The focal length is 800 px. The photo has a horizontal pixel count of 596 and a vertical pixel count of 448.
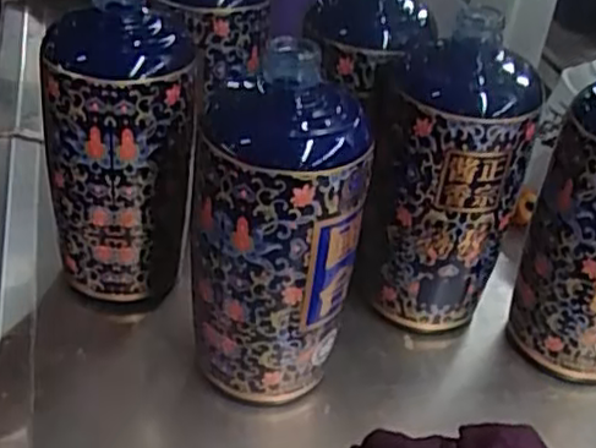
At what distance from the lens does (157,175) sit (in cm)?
42.8

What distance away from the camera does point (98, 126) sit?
1.329 ft

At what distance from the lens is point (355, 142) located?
1.187 feet

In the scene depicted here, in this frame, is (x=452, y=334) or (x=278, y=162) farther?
(x=452, y=334)

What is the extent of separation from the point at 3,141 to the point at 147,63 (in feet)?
0.867

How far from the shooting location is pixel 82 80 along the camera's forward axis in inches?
15.42

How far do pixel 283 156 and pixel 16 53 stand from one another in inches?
19.98

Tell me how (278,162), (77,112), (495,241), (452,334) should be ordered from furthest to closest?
(452,334)
(495,241)
(77,112)
(278,162)

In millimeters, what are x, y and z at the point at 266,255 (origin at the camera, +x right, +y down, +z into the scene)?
(-15, 14, 365)

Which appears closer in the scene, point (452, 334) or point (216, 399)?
point (216, 399)

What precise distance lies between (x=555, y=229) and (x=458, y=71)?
0.325 ft

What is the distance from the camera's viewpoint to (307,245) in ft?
1.199

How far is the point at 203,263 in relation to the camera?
0.387 metres

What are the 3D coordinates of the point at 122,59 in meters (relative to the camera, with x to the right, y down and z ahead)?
(-0.087, -0.082, 0.396)

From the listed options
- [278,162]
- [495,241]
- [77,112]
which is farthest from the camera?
[495,241]

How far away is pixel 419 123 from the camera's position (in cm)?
41.3

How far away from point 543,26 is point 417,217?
191mm

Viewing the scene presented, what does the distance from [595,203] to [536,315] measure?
0.083 m

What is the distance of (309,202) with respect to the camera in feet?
1.150

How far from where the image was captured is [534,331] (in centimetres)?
46.7

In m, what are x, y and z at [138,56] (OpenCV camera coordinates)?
(-0.080, -0.084, 0.399)

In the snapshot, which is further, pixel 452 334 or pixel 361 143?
pixel 452 334

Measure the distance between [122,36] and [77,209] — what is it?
0.100 metres
